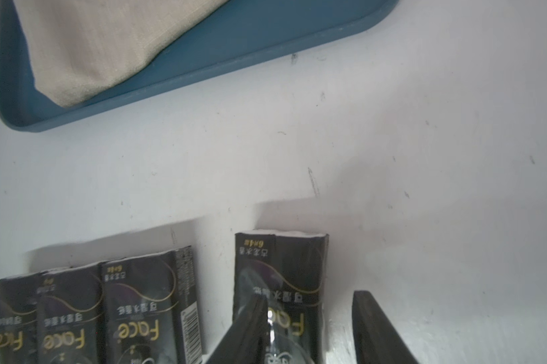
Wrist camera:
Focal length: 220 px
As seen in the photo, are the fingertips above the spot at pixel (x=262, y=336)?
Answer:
yes
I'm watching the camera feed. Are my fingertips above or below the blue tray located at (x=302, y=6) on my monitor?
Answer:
below
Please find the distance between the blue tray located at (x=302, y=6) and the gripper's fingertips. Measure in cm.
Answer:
approximately 15.2 centimeters
